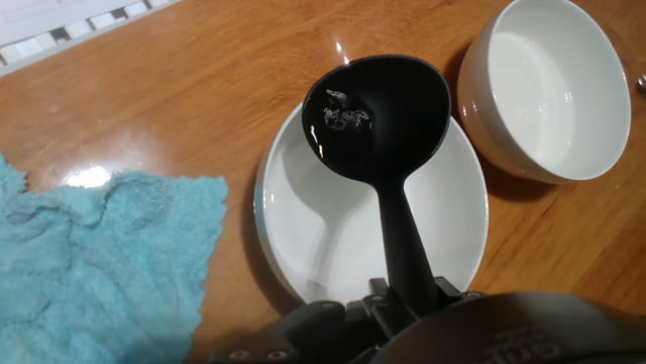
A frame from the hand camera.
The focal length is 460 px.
whats closer to the camera the surface at (56, 25) or the surface at (576, 73)
Reply in plain English.
Should be the surface at (56, 25).

What's the camera's distance to the surface at (252, 20)? Reply in plain English.
About 395 millimeters.

Please estimate how far the surface at (239, 169) lies from the surface at (235, 87). Reply in plain English.
About 69 millimeters.

Kindly provide the distance between the surface at (430, 260) and the surface at (252, 20). Reply in plain English.
My estimate is 253 millimeters.

depth from camera for the surface at (67, 297)
Reply in plain English.
That's 298 millimeters.

How far away does the surface at (430, 260) sit from the point where this was shot? Reply in plain English.
About 377 millimeters from the camera.

Are the camera and the surface at (235, 87) separated by more than 150 millimeters? (Y/N)
Y

How far would I have to move to get from the surface at (56, 25) to the surface at (67, 297) in a straight line? Reply in plain English.
About 194 millimeters.

